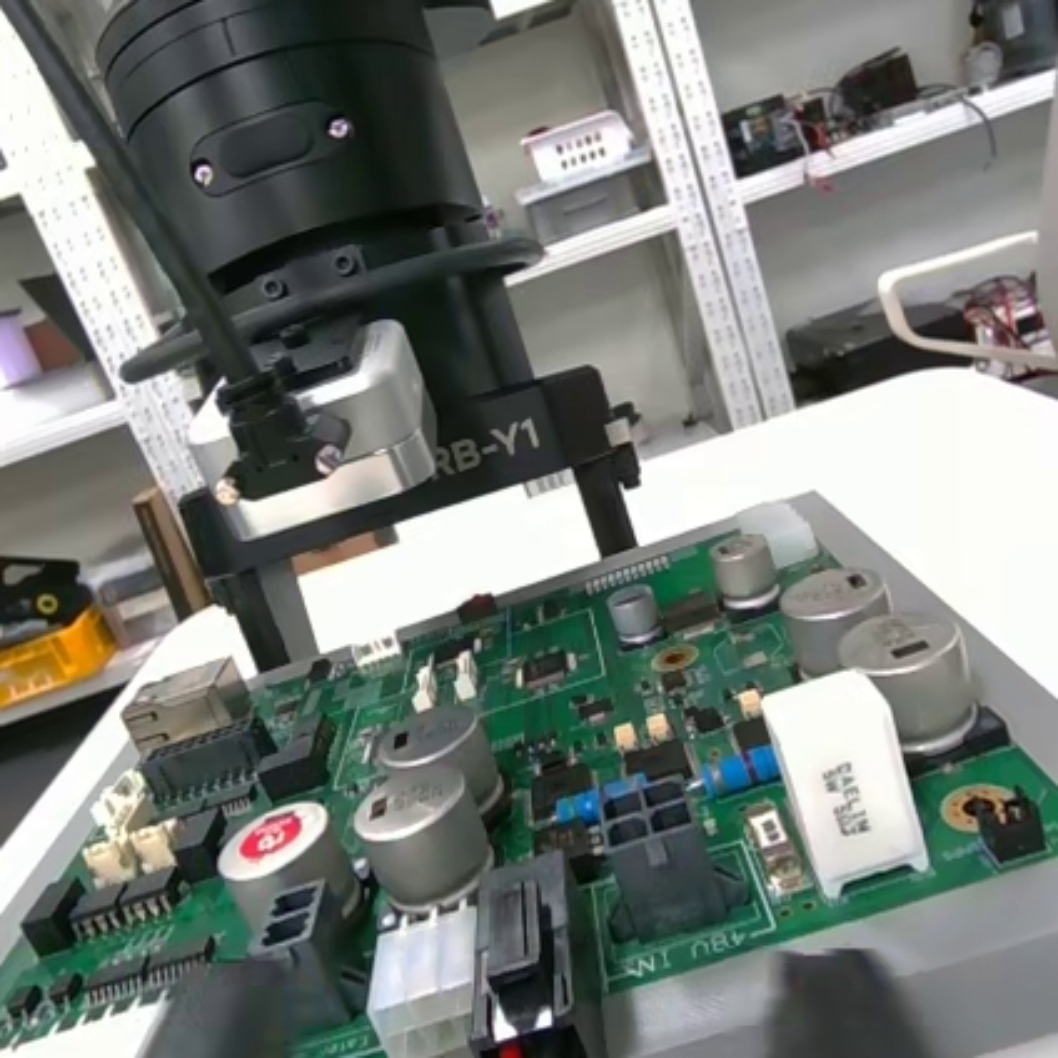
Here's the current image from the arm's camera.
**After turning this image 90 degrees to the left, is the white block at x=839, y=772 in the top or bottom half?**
top

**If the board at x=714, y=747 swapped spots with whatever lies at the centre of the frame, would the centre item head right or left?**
right

